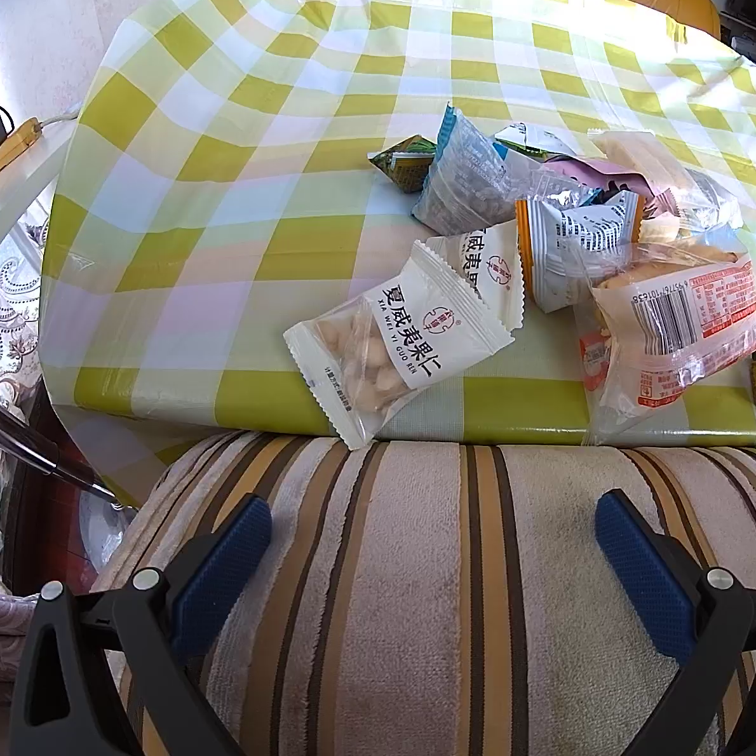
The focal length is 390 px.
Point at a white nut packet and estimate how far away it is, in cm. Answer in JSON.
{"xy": [416, 330], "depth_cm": 15.1}
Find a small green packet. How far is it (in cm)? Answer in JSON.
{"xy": [405, 163], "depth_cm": 20.2}
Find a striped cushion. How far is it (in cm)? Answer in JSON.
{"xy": [433, 622], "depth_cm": 8.2}
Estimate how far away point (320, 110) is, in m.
0.298
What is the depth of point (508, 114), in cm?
30.9
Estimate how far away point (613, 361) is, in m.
0.144
